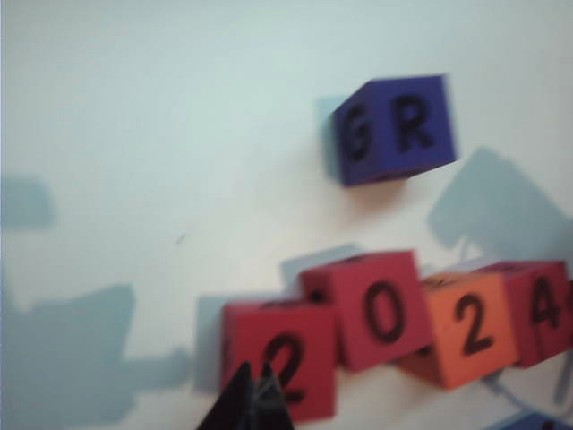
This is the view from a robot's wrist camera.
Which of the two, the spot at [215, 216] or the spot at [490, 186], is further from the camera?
The spot at [490, 186]
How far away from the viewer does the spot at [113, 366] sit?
8.5 inches
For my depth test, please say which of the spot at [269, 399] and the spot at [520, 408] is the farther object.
The spot at [520, 408]
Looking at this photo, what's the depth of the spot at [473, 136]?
12.0 inches
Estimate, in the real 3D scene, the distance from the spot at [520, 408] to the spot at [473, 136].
7.8 inches
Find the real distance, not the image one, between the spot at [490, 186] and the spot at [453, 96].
2.9 inches
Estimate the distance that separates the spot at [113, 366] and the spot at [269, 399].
6.6 inches
